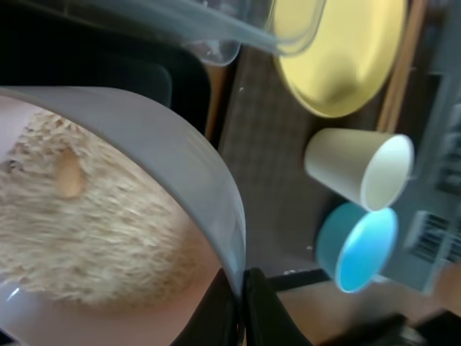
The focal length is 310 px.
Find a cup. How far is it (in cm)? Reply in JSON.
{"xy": [358, 160], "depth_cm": 27.8}
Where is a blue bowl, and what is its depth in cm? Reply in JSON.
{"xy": [358, 259], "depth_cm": 44.3}
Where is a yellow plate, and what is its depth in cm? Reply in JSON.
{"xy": [334, 75], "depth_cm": 33.0}
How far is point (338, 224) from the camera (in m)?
0.382
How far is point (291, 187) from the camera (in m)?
0.345
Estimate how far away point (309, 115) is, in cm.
32.9
